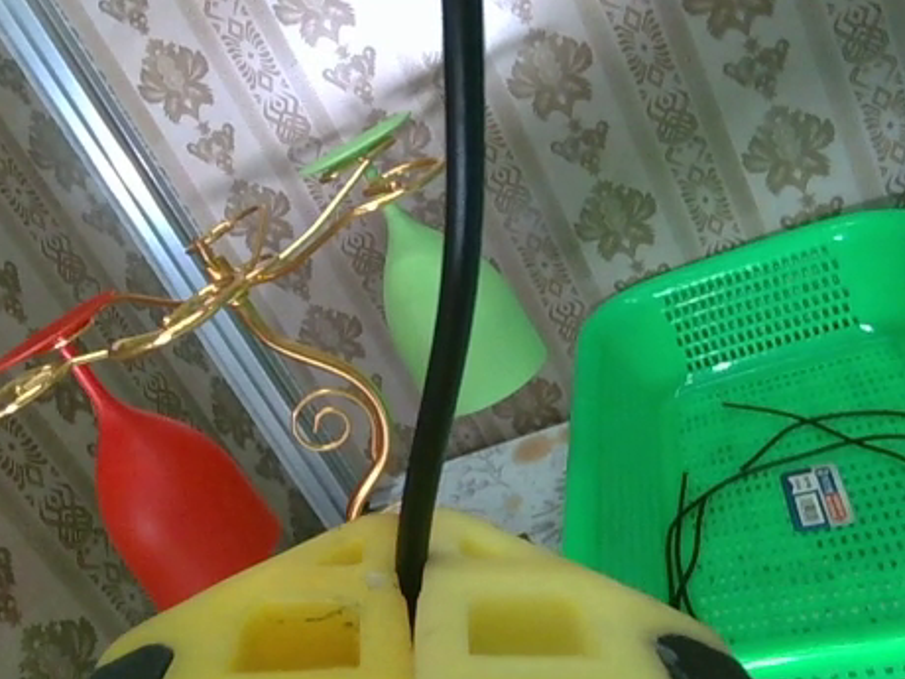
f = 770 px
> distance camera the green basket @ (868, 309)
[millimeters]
586
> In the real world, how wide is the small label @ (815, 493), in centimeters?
3.4
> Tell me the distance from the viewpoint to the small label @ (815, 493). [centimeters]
48.9
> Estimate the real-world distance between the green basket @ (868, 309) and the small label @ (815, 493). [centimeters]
17.6
